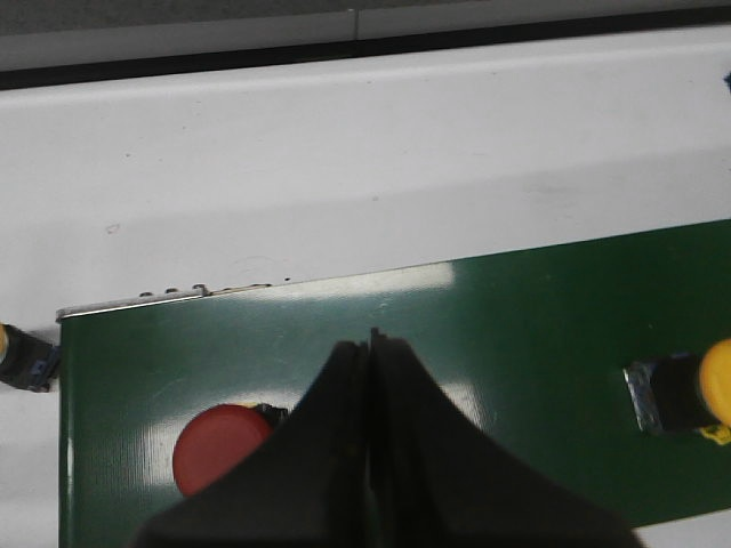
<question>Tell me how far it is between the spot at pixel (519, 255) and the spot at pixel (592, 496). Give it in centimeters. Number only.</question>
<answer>12.3</answer>
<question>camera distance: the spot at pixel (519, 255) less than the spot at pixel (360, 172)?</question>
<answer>Yep.</answer>
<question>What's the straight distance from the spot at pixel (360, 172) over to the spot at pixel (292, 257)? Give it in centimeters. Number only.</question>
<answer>7.7</answer>
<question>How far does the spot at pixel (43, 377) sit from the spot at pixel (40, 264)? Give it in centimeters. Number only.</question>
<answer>7.8</answer>
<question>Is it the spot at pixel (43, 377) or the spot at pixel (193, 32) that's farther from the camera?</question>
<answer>spot at pixel (193, 32)</answer>
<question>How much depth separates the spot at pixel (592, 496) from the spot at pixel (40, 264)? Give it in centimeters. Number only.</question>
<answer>9.8</answer>
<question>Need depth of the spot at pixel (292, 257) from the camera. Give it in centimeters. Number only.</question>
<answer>37.3</answer>
